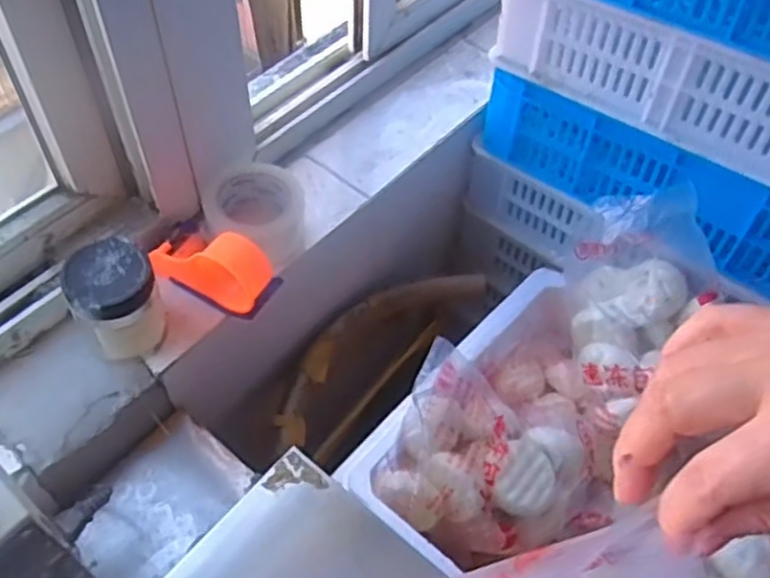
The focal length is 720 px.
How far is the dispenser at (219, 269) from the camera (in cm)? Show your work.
Edge pixels: (150, 251), (255, 309)
True span ~ 12.5 cm
Span in the image = sqrt((255 - 150)**2 + (309 - 251)**2) = 120 px
Distance = focal length * true span / span in the image = 720 * 12.5 / 120 = 75.0 cm
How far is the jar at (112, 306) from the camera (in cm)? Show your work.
Edge pixels: (92, 242), (138, 357)
True span ~ 12.1 cm
Span in the image = sqrt((138 - 92)**2 + (357 - 242)**2) = 124 px
Distance = focal length * true span / span in the image = 720 * 12.1 / 124 = 70.3 cm
